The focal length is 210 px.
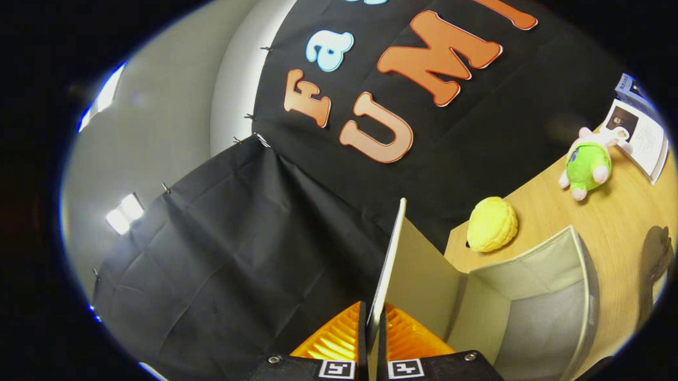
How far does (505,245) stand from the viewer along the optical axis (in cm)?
44.0

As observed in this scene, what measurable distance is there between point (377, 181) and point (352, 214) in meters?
0.239

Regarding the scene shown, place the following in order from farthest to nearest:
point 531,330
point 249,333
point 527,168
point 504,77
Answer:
point 249,333
point 527,168
point 504,77
point 531,330

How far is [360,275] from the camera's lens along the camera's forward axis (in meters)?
0.913

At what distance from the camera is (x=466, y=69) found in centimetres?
45.4

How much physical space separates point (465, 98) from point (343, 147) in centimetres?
57.7

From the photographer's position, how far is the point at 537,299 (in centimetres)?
20.3

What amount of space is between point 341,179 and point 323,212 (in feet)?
0.685

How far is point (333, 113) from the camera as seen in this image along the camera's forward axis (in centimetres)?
87.6

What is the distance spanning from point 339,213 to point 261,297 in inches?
23.06

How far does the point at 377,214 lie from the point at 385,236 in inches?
5.53

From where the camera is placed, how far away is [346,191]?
1.113m

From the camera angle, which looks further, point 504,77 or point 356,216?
point 356,216

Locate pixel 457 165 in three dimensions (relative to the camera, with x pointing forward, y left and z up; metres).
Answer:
(0.675, -0.417, 0.114)

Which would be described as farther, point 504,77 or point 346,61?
point 346,61

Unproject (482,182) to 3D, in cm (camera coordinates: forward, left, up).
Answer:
(64.4, -51.2, 4.9)

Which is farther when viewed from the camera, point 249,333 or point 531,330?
point 249,333

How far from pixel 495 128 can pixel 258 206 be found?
104.0 centimetres

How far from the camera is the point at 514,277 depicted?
0.736 feet

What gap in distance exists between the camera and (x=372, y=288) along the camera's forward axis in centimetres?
88.6

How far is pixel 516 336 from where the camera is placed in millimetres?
180

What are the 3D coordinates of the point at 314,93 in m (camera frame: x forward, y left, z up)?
(0.874, 0.129, 0.507)

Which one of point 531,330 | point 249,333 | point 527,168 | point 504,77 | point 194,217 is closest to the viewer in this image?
point 531,330
